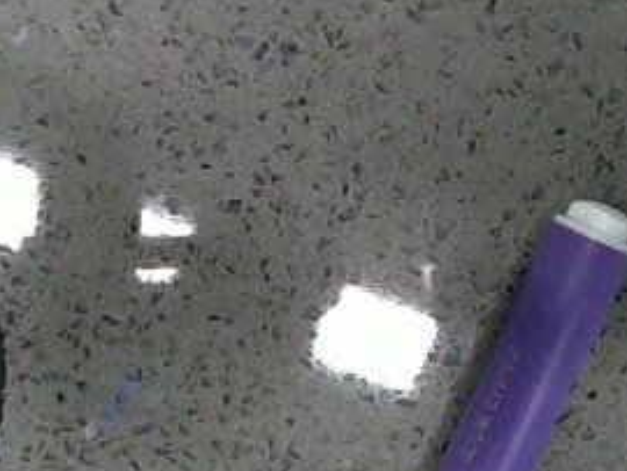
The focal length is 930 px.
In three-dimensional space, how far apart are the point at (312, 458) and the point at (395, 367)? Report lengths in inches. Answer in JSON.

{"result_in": 0.9}

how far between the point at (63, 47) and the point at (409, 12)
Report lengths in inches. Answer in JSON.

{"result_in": 2.4}

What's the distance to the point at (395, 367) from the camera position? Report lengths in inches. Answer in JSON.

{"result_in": 6.7}

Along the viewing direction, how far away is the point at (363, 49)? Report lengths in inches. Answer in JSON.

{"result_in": 6.4}

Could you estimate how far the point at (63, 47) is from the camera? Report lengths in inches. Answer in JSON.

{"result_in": 6.1}

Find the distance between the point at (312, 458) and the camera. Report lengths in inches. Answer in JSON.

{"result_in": 6.7}

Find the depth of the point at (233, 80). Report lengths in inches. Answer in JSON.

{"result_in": 6.3}

